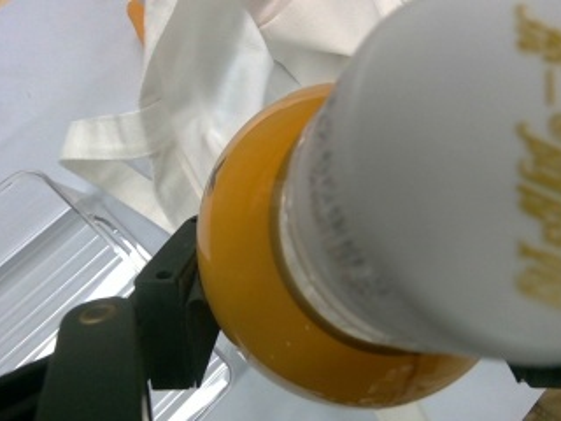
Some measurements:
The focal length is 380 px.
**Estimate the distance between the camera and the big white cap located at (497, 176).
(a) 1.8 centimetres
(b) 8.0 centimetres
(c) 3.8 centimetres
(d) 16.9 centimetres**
c

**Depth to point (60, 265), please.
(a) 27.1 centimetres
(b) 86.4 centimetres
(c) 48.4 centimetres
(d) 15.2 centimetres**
a

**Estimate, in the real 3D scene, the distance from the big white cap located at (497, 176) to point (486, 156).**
0.2 centimetres

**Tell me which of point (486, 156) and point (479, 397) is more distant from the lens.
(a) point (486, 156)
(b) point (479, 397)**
b

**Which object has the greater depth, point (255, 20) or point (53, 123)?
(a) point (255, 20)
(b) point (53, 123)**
b

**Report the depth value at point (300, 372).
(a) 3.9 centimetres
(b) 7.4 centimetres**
b

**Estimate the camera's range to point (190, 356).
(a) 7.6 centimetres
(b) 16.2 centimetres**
a

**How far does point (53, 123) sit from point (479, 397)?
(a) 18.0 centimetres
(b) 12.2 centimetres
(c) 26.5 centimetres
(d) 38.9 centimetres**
d

